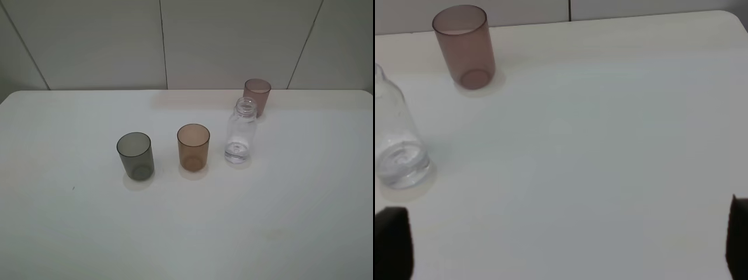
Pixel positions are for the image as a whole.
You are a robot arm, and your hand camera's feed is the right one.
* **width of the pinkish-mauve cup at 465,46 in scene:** 66 mm
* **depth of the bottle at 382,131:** 404 mm
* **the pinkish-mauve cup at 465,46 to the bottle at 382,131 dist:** 176 mm
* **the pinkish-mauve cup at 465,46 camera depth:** 534 mm
